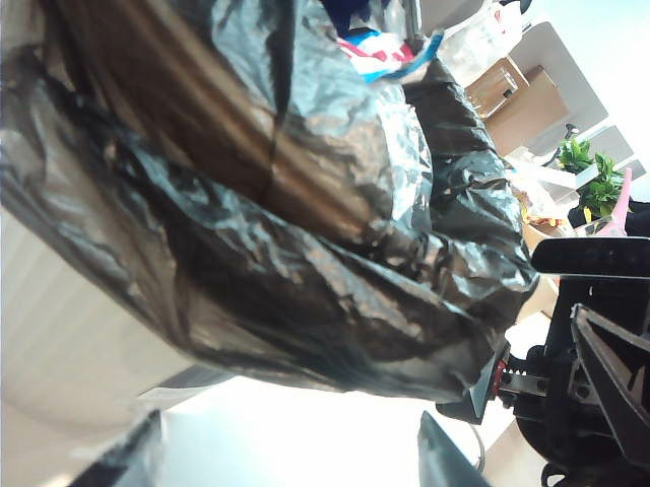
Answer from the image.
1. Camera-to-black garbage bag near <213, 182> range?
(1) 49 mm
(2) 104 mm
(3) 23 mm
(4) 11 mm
(2)
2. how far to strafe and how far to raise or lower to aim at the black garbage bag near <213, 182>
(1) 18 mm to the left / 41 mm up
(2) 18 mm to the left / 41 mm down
(1)
